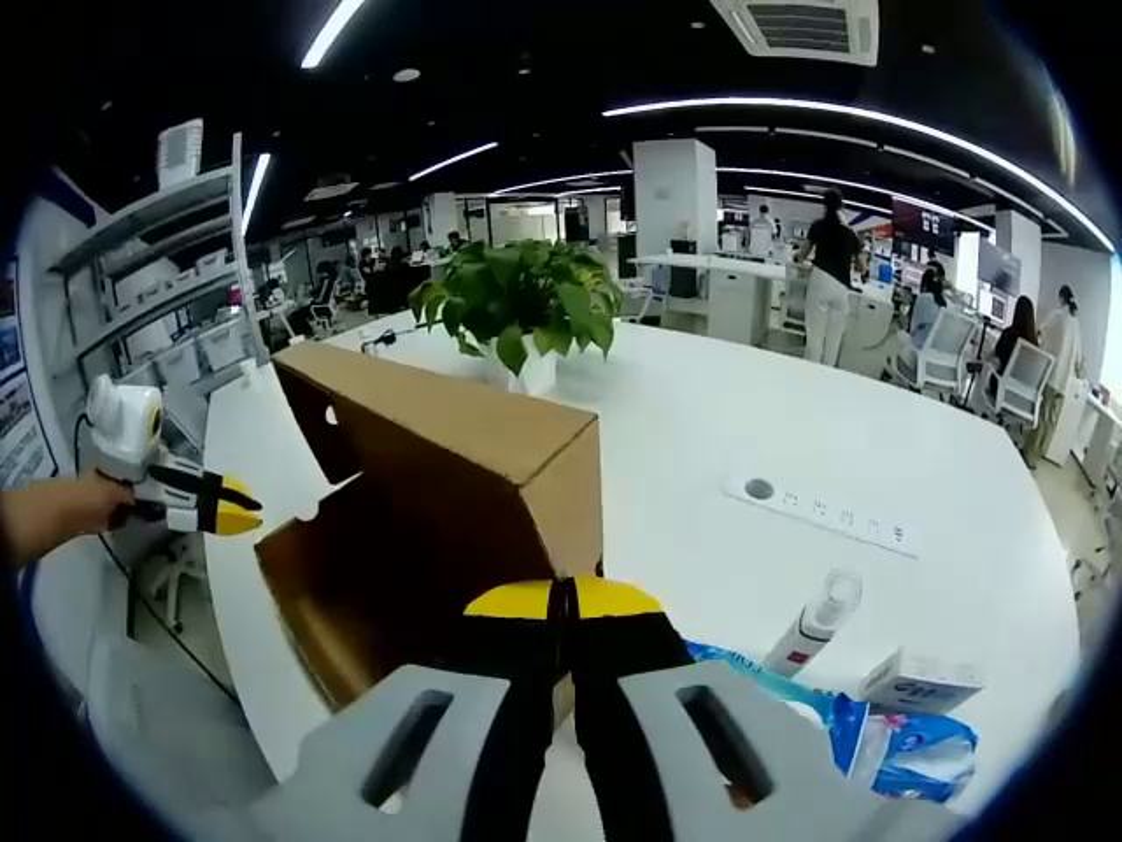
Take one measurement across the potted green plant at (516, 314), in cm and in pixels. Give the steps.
Actual size ≈ 25.3 cm
Edge pixels: (483, 357), (571, 245)
Size in pixels = √((571 − 483)² + (357 − 245)²) = 142 px
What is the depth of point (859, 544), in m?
0.306
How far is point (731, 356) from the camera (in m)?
0.825
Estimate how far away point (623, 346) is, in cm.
92.5
